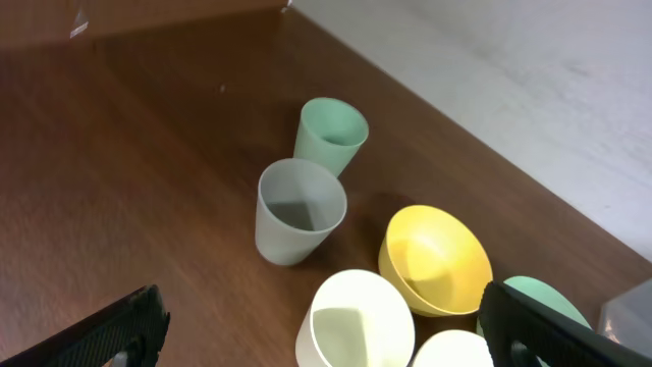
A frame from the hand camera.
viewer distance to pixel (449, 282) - 37 cm
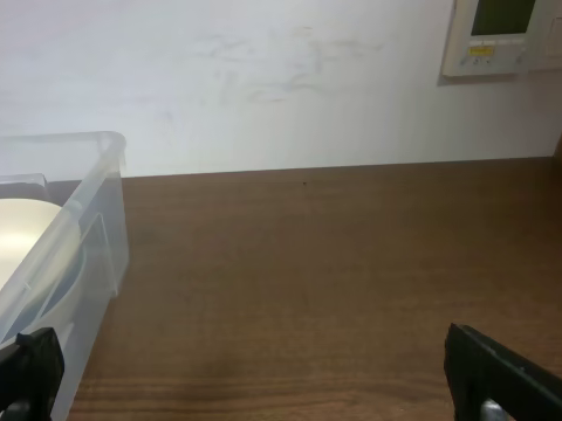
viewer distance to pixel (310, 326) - 33 cm
